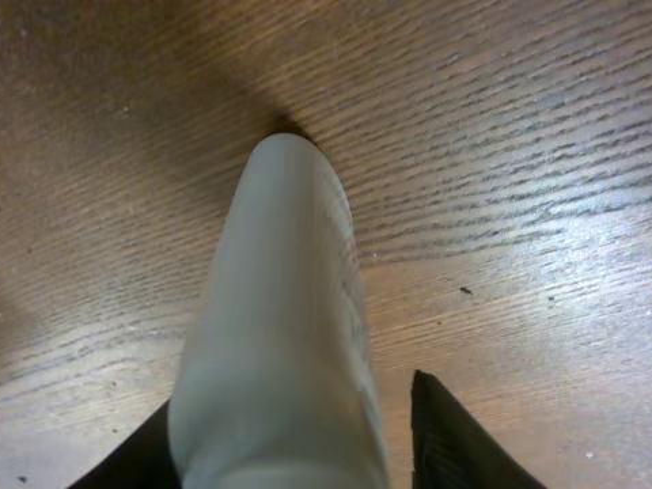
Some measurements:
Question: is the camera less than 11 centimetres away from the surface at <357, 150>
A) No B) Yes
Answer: A)

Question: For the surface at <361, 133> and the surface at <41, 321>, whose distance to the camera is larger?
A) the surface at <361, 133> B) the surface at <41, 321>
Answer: B)

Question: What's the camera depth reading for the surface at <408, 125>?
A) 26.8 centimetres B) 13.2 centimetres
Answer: B)

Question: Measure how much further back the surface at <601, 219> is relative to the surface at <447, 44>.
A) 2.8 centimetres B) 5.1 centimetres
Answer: A)

